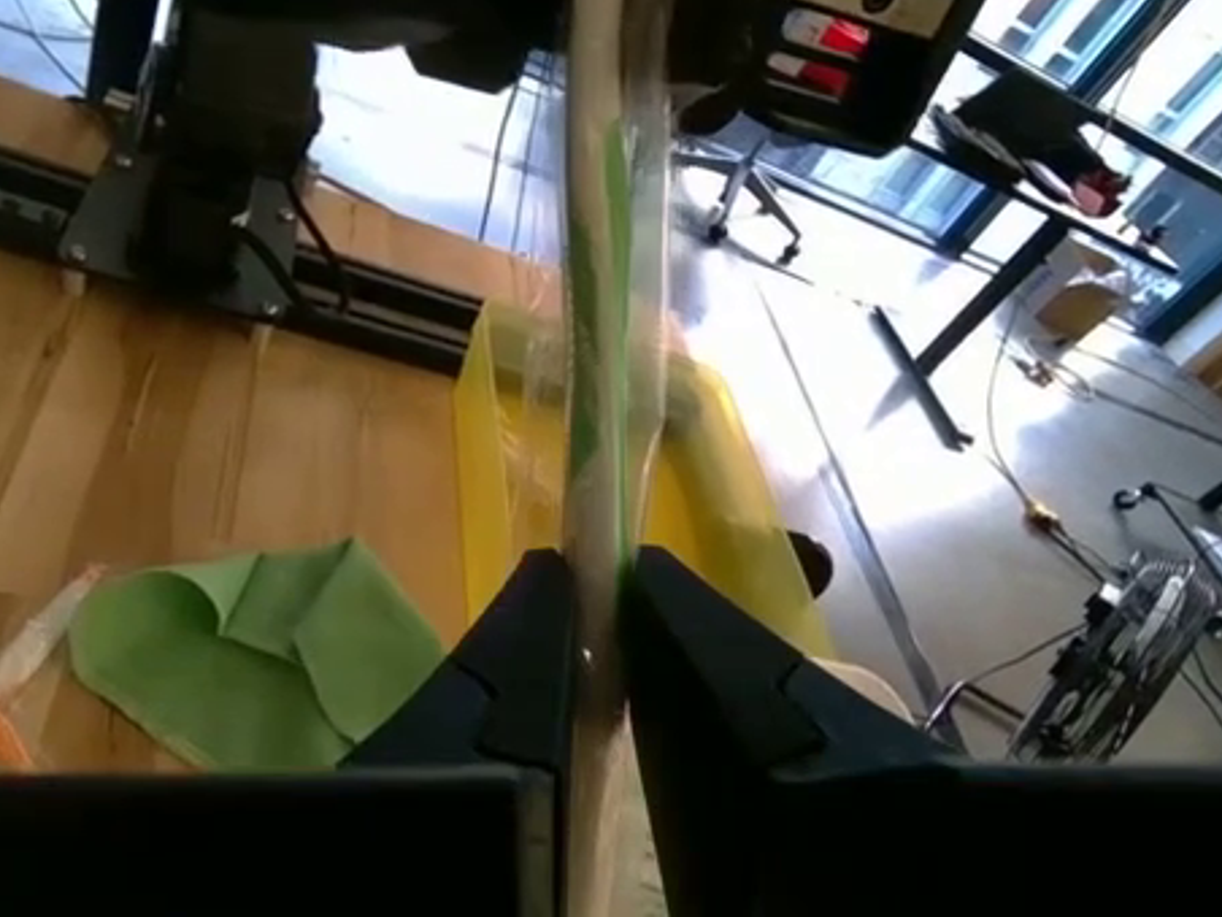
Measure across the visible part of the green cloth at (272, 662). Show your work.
Physical size ≈ 15.0 cm
Edge pixels: (89, 688), (437, 639)
Size in the image = √((437 − 89)² + (688 − 639)²) = 351 px
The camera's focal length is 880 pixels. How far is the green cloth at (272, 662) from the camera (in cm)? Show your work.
Depth = focal length × physical size ÷ size in the image = 880 × 15.0 ÷ 351 = 37.6 cm
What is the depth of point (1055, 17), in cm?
351.4
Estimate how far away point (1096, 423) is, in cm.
361.5
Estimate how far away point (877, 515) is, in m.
2.376
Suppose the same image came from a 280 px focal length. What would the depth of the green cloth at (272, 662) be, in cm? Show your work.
Depth = focal length × physical size ÷ size in the image = 280 × 15.0 ÷ 351 = 12.0 cm
